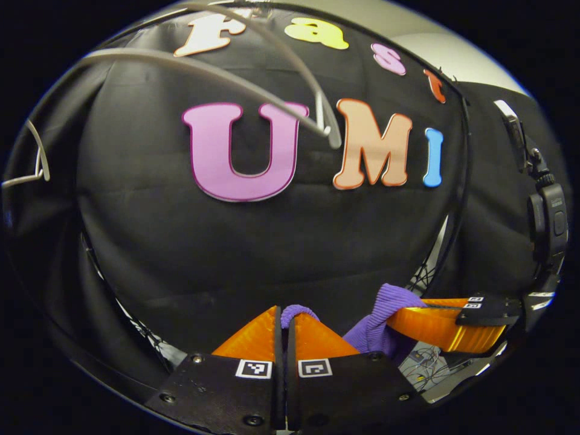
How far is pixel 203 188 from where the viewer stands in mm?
401

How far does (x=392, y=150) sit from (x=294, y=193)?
1.129 feet

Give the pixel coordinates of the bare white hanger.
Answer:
(230, 80)

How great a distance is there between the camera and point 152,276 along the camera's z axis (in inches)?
16.20

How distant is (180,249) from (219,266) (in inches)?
4.54

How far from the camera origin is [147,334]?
43.8 cm

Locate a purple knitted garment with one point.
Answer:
(382, 322)

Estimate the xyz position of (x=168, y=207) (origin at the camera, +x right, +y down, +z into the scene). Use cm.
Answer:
(-28.6, -2.8, 39.1)

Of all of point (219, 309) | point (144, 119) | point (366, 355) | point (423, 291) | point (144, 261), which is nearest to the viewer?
point (366, 355)

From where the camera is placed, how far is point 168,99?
12.00 inches

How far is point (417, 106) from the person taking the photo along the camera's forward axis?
48.3 cm

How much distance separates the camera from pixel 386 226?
0.581 m

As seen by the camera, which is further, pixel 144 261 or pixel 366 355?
pixel 144 261

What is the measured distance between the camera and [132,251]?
38.1 centimetres

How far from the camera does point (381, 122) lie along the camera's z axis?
18.07 inches

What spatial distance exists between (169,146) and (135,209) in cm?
19.5

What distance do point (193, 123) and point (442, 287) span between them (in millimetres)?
1141

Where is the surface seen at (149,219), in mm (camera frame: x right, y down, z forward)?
(-342, 4, 381)

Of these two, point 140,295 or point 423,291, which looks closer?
point 140,295
